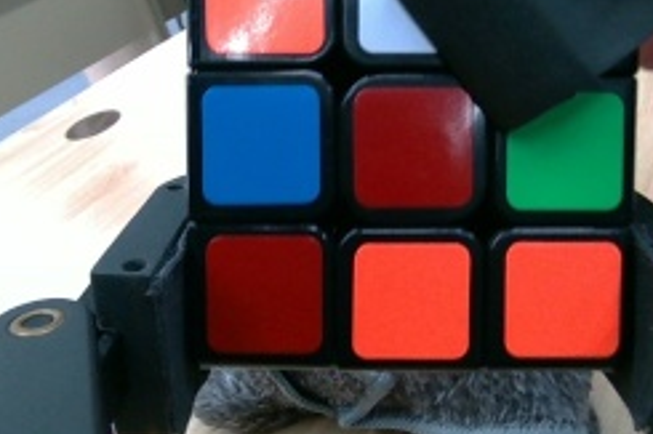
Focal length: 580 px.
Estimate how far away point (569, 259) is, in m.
0.082
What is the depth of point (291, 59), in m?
0.082
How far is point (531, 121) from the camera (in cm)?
7.7
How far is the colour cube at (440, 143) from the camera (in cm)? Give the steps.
Real span ≈ 6.3 cm
Endpoints: (190, 143), (633, 143)
Apparent span = 633 - 190 = 443 px
Distance = focal length * real span / apparent span = 580 * 6.3 / 443 = 8.2 cm
